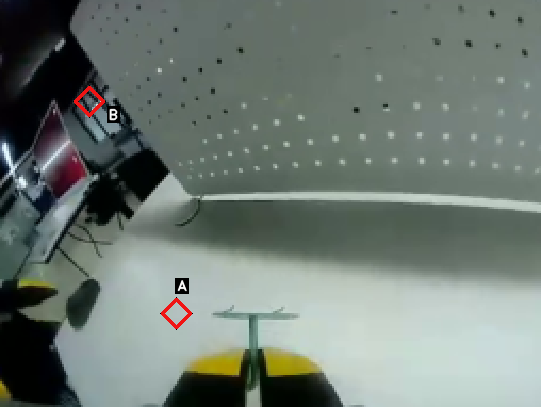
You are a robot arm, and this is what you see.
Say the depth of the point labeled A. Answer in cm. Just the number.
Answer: 23.8
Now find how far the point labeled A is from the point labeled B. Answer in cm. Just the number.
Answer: 618.5
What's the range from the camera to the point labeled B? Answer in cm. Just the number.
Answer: 419.1
